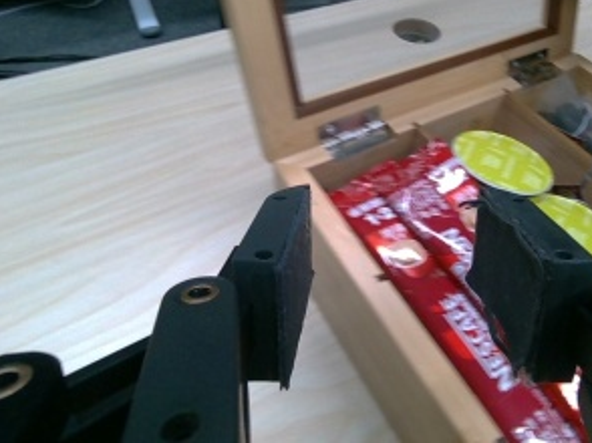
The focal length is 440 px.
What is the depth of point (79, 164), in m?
0.302
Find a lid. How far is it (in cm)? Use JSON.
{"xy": [363, 45], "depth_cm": 24.4}
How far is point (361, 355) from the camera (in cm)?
20.6
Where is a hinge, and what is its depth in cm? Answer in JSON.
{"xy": [357, 131], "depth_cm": 23.1}
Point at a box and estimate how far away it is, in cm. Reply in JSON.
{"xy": [333, 67], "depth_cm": 23.2}
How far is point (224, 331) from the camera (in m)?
0.063
